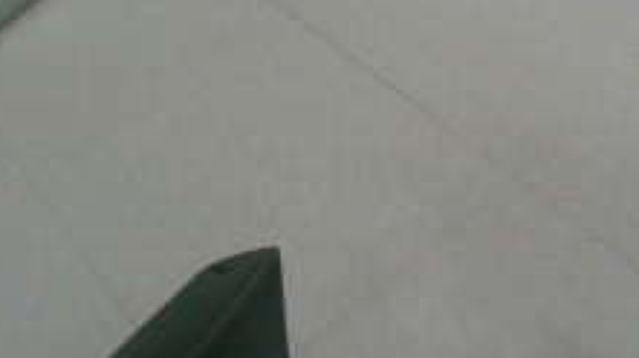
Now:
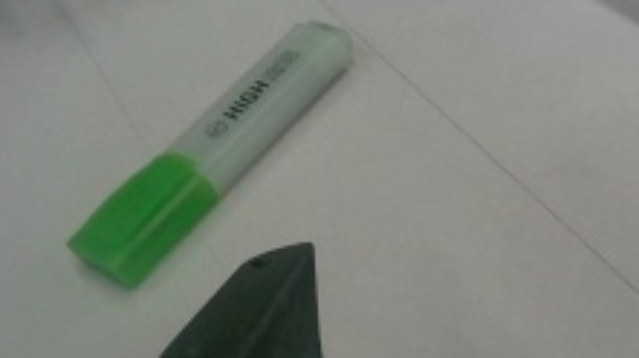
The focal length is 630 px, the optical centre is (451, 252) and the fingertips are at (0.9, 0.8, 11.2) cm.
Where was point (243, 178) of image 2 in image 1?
[6, 27]
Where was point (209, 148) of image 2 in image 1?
out of view
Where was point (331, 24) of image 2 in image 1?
out of view
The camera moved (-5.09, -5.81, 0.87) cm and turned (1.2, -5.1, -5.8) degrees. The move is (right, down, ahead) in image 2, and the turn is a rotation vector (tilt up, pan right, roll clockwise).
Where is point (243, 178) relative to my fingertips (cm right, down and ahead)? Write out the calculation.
Same point in image 1: (6, 27)
Lens distortion: small
Without the rotation = (6, 27) rotated by (-1.2, 5.1, 5.8) degrees = (110, 15)
Disparity in y = 15 - 178 = -163 px
Pixels from centre = 15 - 252 = -237 px
Depth = (focal length · move down - pixels from centre · move ahead) / disparity = (630 · (-5.81) - (-237) · 0.87) / (-163) = (-3660.3 - (-206.19)) / (-163) = -3454.11 / (-163) = 21.2 cm
Right of the camera = (x - centre x) · depth / focal length = (243 - 451) · 21.2 / 630 = -7.0 cm
Down from the camera = (y - centre y) · depth / focal length = (178 - 252) · 21.2 / 630 = -2.5 cm
Offset = (right, down, depth) - fingertips = (-7.0, -2.5, 21.2) - (0.9, 0.8, 11.2) = (-7.9, -3.3, 10.0) cm
Is that point where the fingertips would close? no
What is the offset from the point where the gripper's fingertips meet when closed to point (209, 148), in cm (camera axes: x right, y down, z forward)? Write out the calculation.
Same point in image 1: out of view, so can't triangulate
Estimated depth ≈ 20.1 cm
Right of the camera = (x - centre x) · depth / focal length = (209 - 451) · 20.1 / 630 = -7.7 cm
Down from the camera = (y - centre y) · depth / focal length = (148 - 252) · 20.1 / 630 = -3.3 cm
Offset = (right, down, depth) - fingertips = (-7.7, -3.3, 20.1) - (0.9, 0.8, 11.2) = (-8.6, -4.1, 8.9) cm
Is that point where the fingertips would close? no
